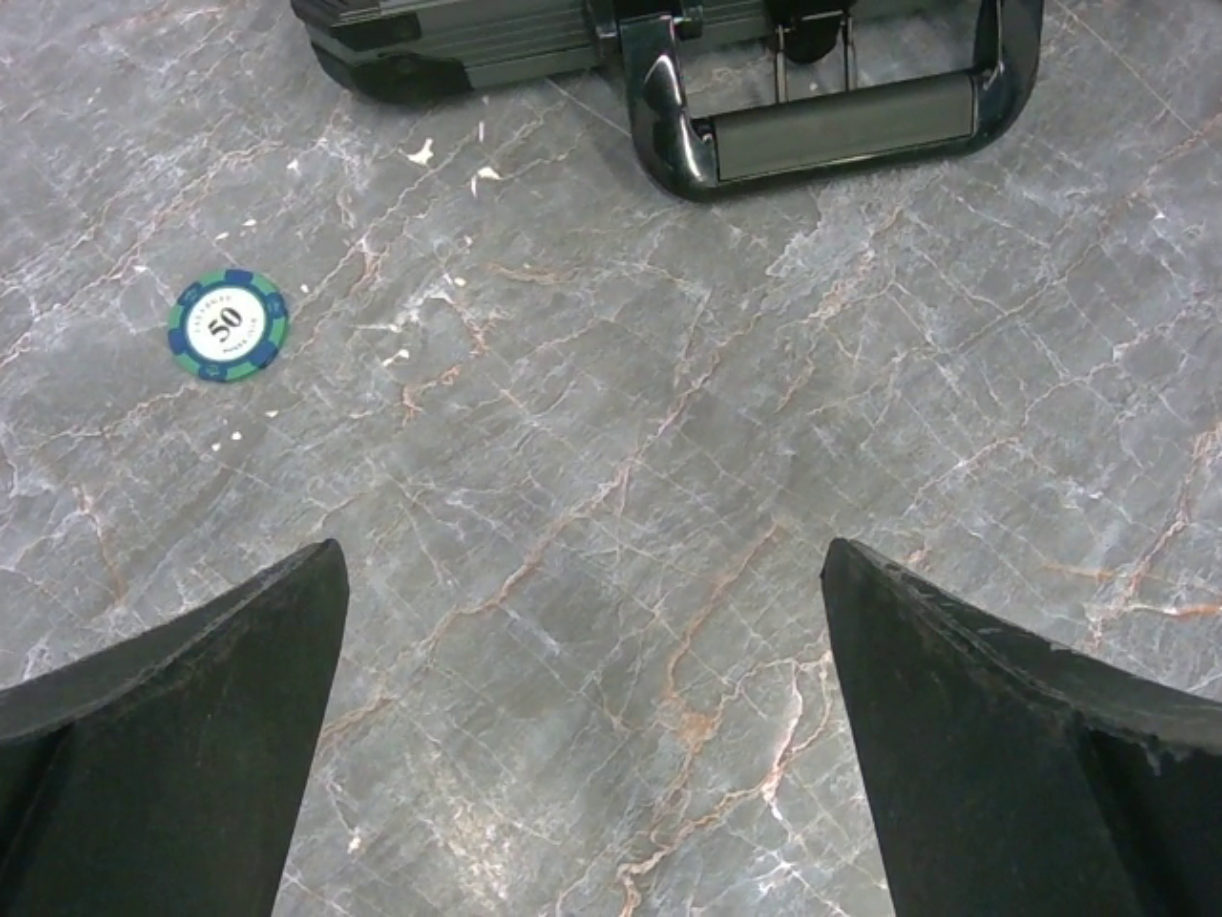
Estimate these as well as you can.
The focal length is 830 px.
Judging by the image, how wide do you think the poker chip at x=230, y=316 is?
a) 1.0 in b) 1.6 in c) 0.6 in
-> b
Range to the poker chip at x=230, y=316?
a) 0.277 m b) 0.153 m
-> a
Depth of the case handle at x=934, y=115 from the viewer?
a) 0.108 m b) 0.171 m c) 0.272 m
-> c
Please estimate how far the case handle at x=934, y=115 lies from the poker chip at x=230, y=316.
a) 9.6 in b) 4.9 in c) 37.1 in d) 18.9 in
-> a
